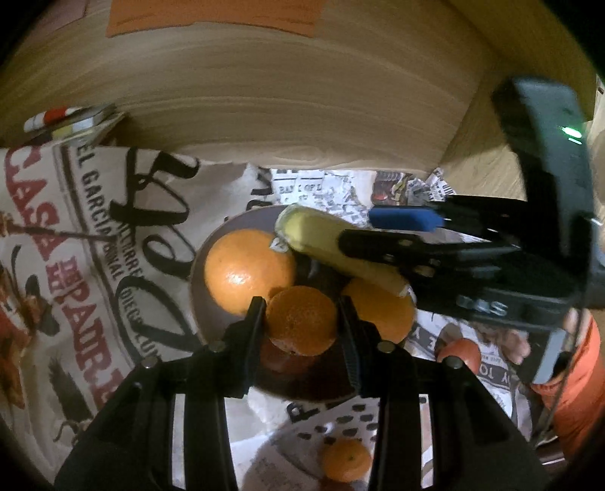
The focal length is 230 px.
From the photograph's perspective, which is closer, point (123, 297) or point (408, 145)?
point (123, 297)

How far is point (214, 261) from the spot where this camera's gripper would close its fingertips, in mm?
64

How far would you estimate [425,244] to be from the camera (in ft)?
0.347

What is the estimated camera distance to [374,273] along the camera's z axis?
0.500 feet

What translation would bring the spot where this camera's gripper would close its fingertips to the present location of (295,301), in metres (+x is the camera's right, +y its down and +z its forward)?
(-0.003, -0.009, -0.028)

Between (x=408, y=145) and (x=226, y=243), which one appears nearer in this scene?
(x=226, y=243)

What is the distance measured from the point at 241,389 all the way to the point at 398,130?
0.360 metres

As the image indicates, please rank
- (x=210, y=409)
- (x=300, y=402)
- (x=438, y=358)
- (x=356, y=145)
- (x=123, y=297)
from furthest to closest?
1. (x=356, y=145)
2. (x=438, y=358)
3. (x=123, y=297)
4. (x=300, y=402)
5. (x=210, y=409)

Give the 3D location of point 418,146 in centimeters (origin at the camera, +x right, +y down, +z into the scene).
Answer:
(19.5, -16.5, 33.4)

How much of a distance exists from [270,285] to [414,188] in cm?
36.4

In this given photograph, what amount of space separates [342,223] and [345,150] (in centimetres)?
17.4

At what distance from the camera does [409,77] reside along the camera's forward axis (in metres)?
0.228

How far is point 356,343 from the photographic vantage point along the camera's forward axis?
0.080 m

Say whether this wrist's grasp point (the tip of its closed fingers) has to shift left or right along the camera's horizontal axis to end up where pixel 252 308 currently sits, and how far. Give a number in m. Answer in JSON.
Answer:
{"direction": "left", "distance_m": 0.023}

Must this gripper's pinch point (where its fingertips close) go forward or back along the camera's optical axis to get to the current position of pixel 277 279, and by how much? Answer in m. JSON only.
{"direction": "forward", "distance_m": 0.019}

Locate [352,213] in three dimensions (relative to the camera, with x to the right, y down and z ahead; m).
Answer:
(0.069, -0.042, 0.316)

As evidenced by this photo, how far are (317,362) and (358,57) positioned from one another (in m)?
0.306

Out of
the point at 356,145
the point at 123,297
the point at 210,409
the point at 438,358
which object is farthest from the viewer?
the point at 356,145

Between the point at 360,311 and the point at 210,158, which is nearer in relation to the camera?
the point at 360,311

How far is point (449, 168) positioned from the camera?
35.9cm

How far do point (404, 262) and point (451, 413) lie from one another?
76 mm

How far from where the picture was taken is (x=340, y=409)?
0.143m

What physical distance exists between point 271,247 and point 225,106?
0.531 feet

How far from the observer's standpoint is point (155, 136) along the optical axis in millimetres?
188

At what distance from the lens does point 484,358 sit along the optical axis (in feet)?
0.606

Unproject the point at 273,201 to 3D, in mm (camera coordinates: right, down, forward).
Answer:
(-36, -53, 283)

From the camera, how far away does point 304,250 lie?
0.176m
